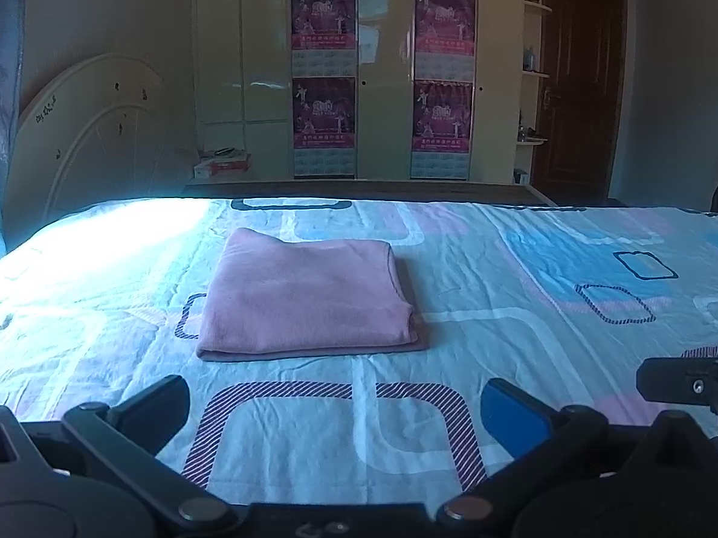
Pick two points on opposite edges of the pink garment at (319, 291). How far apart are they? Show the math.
Physical size ~ 24.7 cm
Edges: (207, 295), (402, 289)
Apparent size = sqrt((402 - 207)**2 + (295 - 289)**2) = 195 px
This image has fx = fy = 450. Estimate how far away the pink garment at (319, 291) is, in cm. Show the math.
Distance = focal length * physical size / apparent size = 450 * 24.7 / 195 = 57.0 cm
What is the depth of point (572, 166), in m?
3.42
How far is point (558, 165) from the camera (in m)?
3.42
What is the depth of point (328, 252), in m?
0.67
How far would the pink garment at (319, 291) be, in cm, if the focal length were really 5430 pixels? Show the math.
Distance = focal length * physical size / apparent size = 5430 * 24.7 / 195 = 687.8 cm
